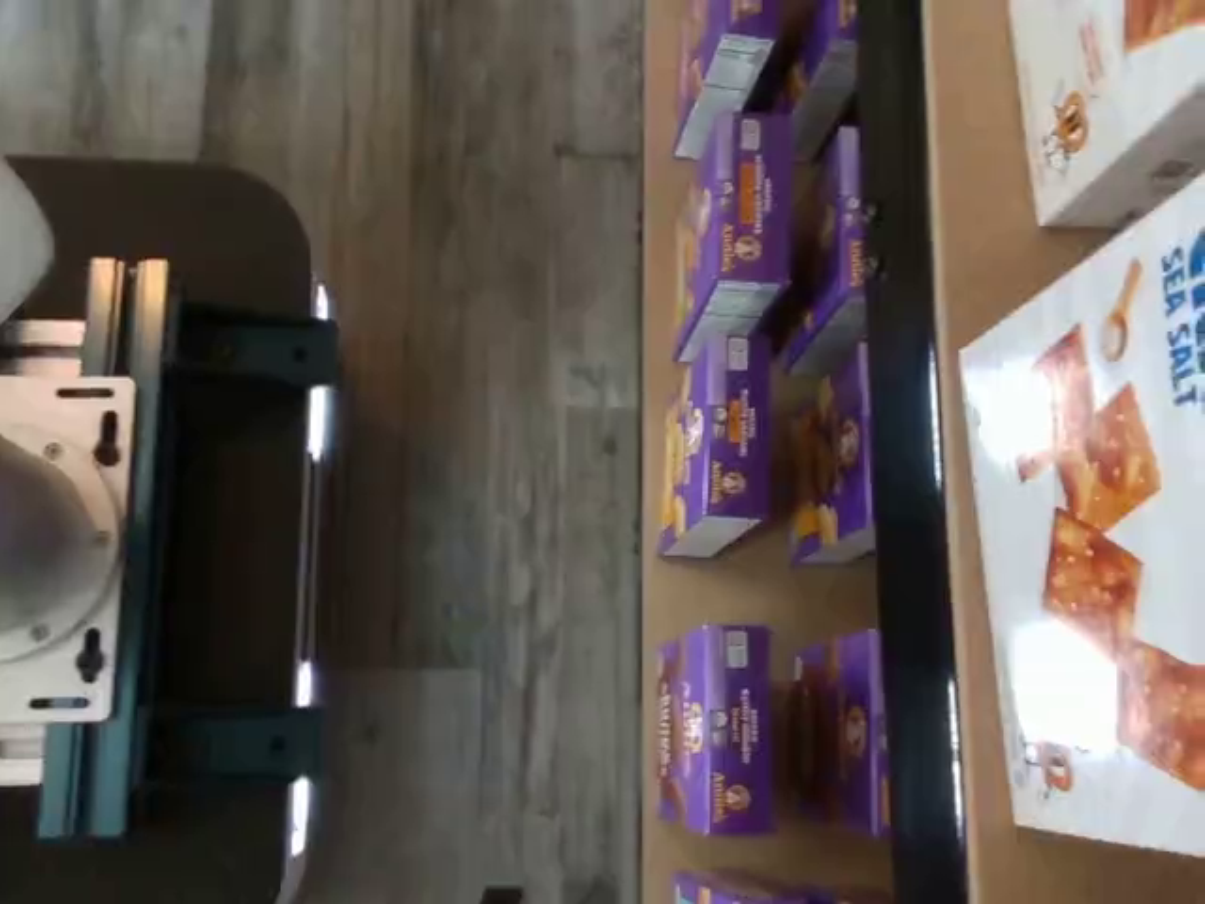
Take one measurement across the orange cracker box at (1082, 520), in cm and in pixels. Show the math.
Actual size ≈ 14.4 cm
Edge pixels: (1082, 264), (1082, 835)
Size in the image = 835 - 264 = 571 px
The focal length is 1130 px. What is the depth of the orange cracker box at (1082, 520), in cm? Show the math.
Depth = focal length × actual size / size in the image = 1130 × 14.4 / 571 = 28.5 cm
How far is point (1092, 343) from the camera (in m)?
0.280
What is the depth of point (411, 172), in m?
1.137
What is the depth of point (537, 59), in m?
1.184
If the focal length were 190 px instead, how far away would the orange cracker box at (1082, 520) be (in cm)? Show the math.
Depth = focal length × actual size / size in the image = 190 × 14.4 / 571 = 4.8 cm
